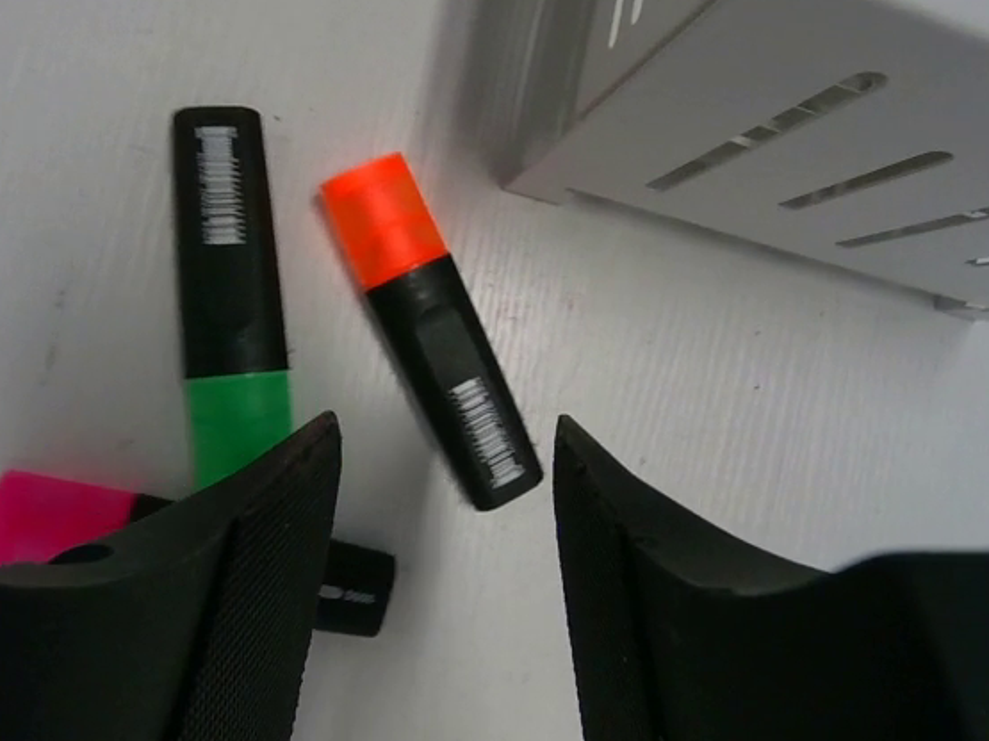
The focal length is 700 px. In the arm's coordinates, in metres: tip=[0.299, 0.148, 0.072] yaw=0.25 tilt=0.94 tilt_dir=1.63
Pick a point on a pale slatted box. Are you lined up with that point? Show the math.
Pale slatted box: at (758, 59)
Where the gripper would land, going straight down: (401, 415)
Offset right in the image ≈ 0.044 m
Offset up in the image ≈ 0.066 m
Image right, in the arm's axes = (cos(yaw), sin(yaw)) = (cos(0.25), sin(0.25)) = (0.969, 0.247)
Image up, in the arm's axes = (-sin(yaw), cos(yaw)) = (-0.247, 0.969)
Move = offset right × image right + offset up × image up = 0.044 × (0.969, 0.247) + 0.066 × (-0.247, 0.969) = (0.026, 0.075) m
Goal = tip + move = (0.299, 0.148) + (0.026, 0.075) = (0.325, 0.223) m
Distance to move = √(0.026² + 0.075²) = 0.079 m
Lined up (within 0.02 m)? 0.079 ≥ 0.02, so no
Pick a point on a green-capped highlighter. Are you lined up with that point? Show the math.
Green-capped highlighter: at (232, 300)
Where the gripper would land, going straight down: (401, 415)
Offset right in the image ≈ -0.047 m
Offset up in the image ≈ 0.032 m
Image right, in the arm's axes = (cos(yaw), sin(yaw)) = (cos(0.25), sin(0.25)) = (0.969, 0.247)
Image up, in the arm's axes = (-sin(yaw), cos(yaw)) = (-0.247, 0.969)
Move = offset right × image right + offset up × image up = -0.047 × (0.969, 0.247) + 0.032 × (-0.247, 0.969) = (-0.053, 0.019) m
Goal = tip + move = (0.299, 0.148) + (-0.053, 0.019) = (0.246, 0.167) m
Distance to move = √((-0.053)² + 0.019²) = 0.056 m
Lined up (within 0.02 m)? 0.056 ≥ 0.02, so no
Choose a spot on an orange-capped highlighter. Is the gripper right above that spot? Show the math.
Orange-capped highlighter: at (430, 326)
Where the gripper would land, going straight down: (401, 415)
Offset right in the image ≈ 0.005 m
Offset up in the image ≈ 0.025 m
Image right, in the arm's axes = (cos(yaw), sin(yaw)) = (cos(0.25), sin(0.25)) = (0.969, 0.247)
Image up, in the arm's axes = (-sin(yaw), cos(yaw)) = (-0.247, 0.969)
Move = offset right × image right + offset up × image up = 0.005 × (0.969, 0.247) + 0.025 × (-0.247, 0.969) = (-0.001, 0.025) m
Goal = tip + move = (0.299, 0.148) + (-0.001, 0.025) = (0.298, 0.173) m
Distance to move = √((-0.001)² + 0.025²) = 0.025 m
Lined up (within 0.02 m)? 0.025 ≥ 0.02, so no
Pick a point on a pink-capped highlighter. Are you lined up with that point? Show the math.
Pink-capped highlighter: at (54, 513)
Where the gripper would land, going straight down: (401, 415)
Offset right in the image ≈ -0.090 m
Offset up in the image ≈ -0.024 m
Image right, in the arm's axes = (cos(yaw), sin(yaw)) = (cos(0.25), sin(0.25)) = (0.969, 0.247)
Image up, in the arm's axes = (-sin(yaw), cos(yaw)) = (-0.247, 0.969)
Move = offset right × image right + offset up × image up = -0.090 × (0.969, 0.247) + (-0.024) × (-0.247, 0.969) = (-0.081, -0.045) m
Goal = tip + move = (0.299, 0.148) + (-0.081, -0.045) = (0.218, 0.103) m
Distance to move = √((-0.081)² + (-0.045)²) = 0.093 m
Lined up (within 0.02 m)? 0.093 ≥ 0.02, so no
